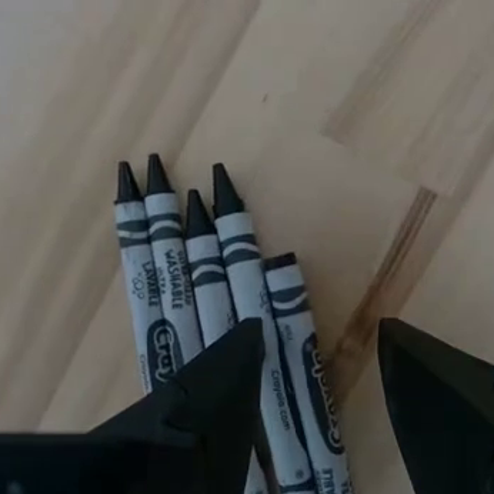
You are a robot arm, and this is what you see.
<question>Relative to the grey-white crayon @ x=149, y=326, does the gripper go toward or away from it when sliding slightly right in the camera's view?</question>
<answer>away from</answer>
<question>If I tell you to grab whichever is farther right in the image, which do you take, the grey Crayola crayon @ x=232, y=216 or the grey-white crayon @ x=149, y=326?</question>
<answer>the grey Crayola crayon</answer>
